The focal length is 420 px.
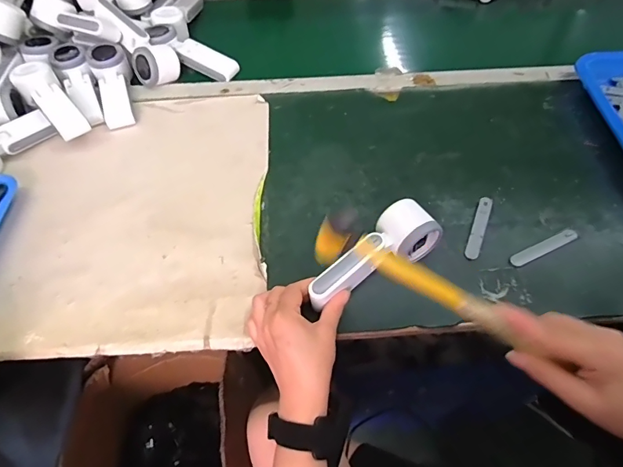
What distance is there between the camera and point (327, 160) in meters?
0.589

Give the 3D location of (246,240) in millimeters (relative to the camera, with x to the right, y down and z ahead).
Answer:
(-79, 9, 506)

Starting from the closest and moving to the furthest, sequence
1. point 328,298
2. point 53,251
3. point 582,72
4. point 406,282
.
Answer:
point 406,282, point 328,298, point 53,251, point 582,72

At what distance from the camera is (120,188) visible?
0.562 metres

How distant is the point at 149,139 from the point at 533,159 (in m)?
0.550

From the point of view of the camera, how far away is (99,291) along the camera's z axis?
1.558 feet

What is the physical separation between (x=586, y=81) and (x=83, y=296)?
74.6 centimetres

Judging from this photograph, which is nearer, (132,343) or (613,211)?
(132,343)

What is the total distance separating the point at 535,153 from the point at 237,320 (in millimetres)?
467

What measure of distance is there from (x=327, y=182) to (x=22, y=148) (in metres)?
0.432

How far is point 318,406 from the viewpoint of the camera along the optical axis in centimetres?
37.5

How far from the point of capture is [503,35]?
96.5 centimetres

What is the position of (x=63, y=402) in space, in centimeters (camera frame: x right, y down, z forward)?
(-38.0, 25.9, 64.1)

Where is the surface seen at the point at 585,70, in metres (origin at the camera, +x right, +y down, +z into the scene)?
(0.414, -0.247, 0.631)

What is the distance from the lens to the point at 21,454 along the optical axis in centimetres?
55.2

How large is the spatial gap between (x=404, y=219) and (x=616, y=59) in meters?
0.515

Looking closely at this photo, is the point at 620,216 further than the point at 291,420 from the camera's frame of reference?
Yes

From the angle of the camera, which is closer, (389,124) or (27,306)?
(27,306)

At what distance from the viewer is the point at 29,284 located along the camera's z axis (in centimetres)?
48.4

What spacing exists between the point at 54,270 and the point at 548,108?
2.393ft

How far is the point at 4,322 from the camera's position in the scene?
1.504 ft

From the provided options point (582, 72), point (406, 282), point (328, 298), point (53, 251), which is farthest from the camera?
point (582, 72)

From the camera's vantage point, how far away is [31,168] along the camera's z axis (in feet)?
1.865
